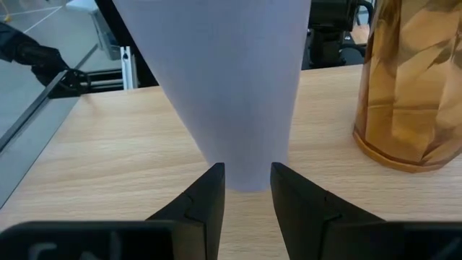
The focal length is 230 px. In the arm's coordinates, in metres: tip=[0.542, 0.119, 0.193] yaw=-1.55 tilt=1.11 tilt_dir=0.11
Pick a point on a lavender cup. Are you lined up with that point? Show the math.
Lavender cup: at (224, 80)
Where the gripper would land if lowered vertically: (261, 218)
Error right in the image ≈ -0.005 m
Error up in the image ≈ 0.015 m
Image right, in the arm's axes = (cos(yaw), sin(yaw)) = (cos(-1.55), sin(-1.55)) = (0.021, -1.000)
Image up, in the arm's axes = (-sin(yaw), cos(yaw)) = (1.000, 0.021)
Move = error right · image right + error up · image up = -0.005 · (0.021, -1.000) + 0.015 · (1.000, 0.021) = (0.015, 0.005) m
New position = tip + move = (0.542, 0.119) + (0.015, 0.005) = (0.557, 0.124) m
Distance to move = √(0.015² + 0.005²) = 0.016 m
Lined up (within 0.02 m)? 0.016 < 0.02, so yes
